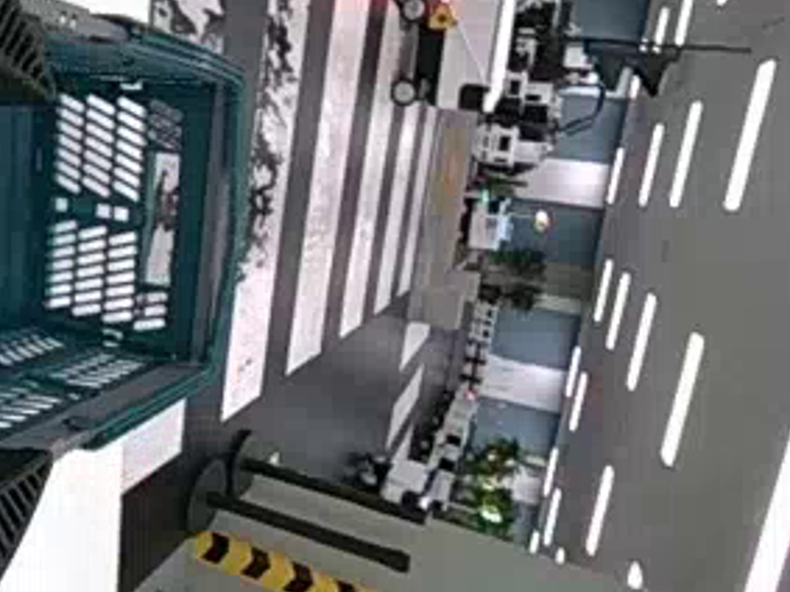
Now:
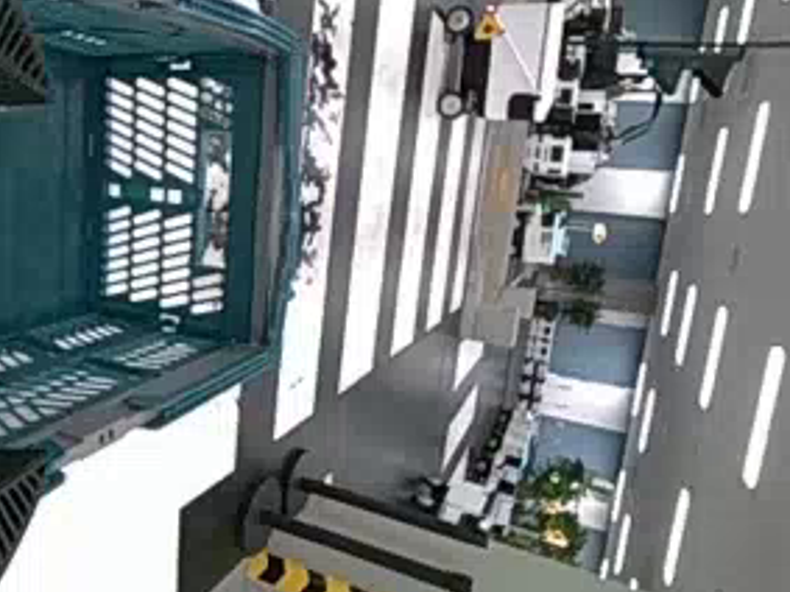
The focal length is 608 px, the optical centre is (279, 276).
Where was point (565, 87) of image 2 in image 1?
[514, 79]
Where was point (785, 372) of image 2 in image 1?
[703, 358]
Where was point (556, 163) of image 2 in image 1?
[503, 152]
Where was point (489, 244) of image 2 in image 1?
[438, 228]
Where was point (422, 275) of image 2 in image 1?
[372, 257]
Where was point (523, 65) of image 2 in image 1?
[474, 56]
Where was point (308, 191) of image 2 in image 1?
[260, 174]
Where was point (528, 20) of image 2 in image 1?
[481, 13]
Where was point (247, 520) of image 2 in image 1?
[191, 503]
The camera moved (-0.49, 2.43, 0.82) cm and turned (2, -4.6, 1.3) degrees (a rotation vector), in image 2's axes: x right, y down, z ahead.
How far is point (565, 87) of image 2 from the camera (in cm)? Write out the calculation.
Same point in image 1: (514, 79)
Lens distortion: small
Corrected for the turn = (514, 79) rotated by (-2, 4.6, -1.3) degrees = (565, 90)
Parallax in y = 90 − 87 = 3 px, too small to triangulate
Estimated depth ≈ 802.9 cm
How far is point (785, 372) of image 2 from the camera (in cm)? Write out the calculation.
Same point in image 1: (703, 358)
Lens distortion: small
Corrected for the turn = (703, 358) rotated by (-2, 4.6, -1.3) degrees = (785, 375)
Parallax in y = 375 − 372 = 3 px, too small to triangulate
Estimated depth ≈ 487.6 cm
